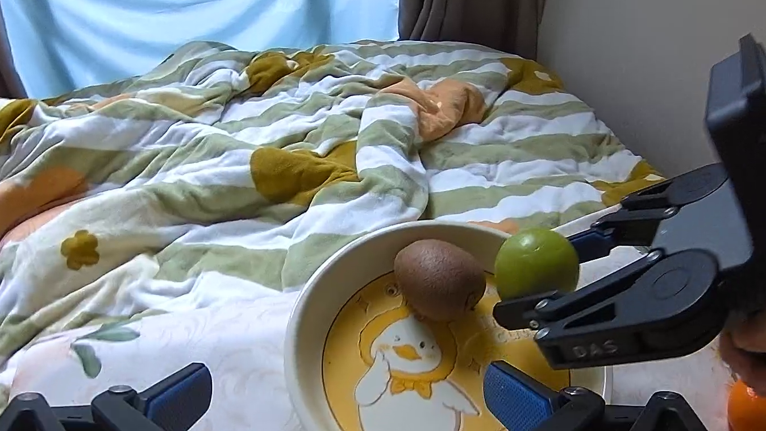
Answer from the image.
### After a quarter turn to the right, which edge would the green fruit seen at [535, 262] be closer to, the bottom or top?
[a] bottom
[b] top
a

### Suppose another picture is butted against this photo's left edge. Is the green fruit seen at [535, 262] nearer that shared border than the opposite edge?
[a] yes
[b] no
b

